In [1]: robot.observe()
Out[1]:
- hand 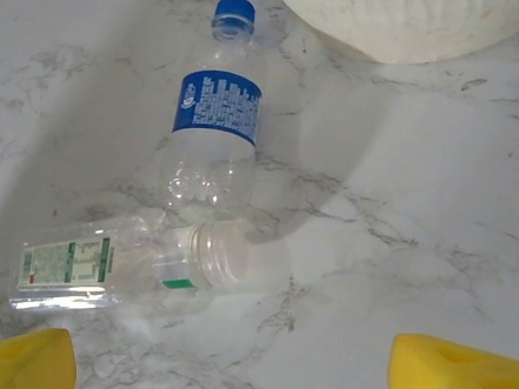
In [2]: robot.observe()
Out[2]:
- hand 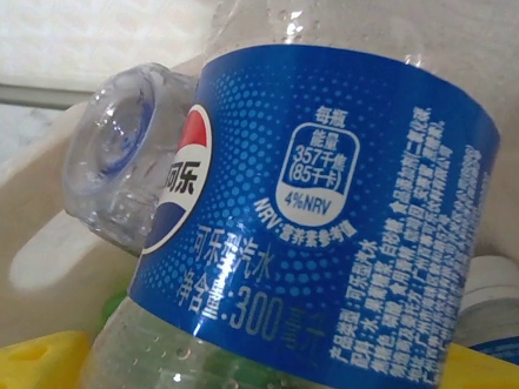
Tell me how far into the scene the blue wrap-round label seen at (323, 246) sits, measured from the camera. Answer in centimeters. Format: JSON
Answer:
{"answer_cm": 6.0}
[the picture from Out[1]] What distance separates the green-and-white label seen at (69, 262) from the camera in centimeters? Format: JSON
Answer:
{"answer_cm": 29.5}
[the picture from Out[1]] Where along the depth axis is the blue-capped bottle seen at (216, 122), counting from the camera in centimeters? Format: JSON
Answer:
{"answer_cm": 29.1}
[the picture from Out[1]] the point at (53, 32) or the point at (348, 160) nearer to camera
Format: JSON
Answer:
{"answer": "point at (348, 160)"}
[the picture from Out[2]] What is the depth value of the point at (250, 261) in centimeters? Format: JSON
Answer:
{"answer_cm": 6.1}
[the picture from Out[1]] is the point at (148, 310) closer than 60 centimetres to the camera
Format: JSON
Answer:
{"answer": true}
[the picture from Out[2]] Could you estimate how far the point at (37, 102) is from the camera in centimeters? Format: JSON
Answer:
{"answer_cm": 60.5}
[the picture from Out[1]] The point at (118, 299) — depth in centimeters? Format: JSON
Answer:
{"answer_cm": 28.9}
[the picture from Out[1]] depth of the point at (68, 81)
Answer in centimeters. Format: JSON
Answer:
{"answer_cm": 42.6}
